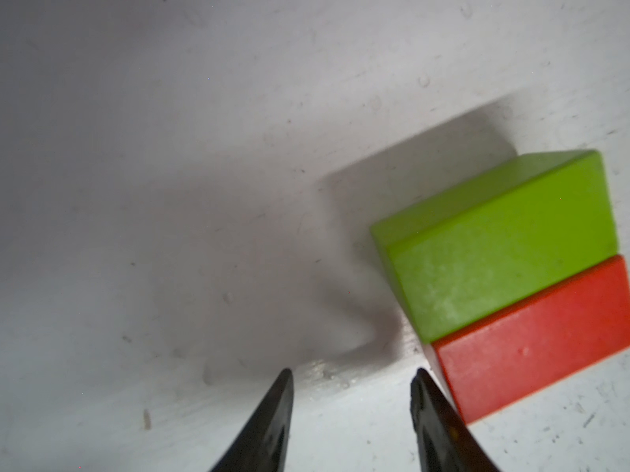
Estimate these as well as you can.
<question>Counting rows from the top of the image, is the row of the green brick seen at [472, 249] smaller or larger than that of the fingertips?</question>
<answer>smaller</answer>
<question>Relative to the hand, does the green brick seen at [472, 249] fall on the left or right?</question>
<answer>right</answer>
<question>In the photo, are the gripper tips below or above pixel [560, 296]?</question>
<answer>below</answer>
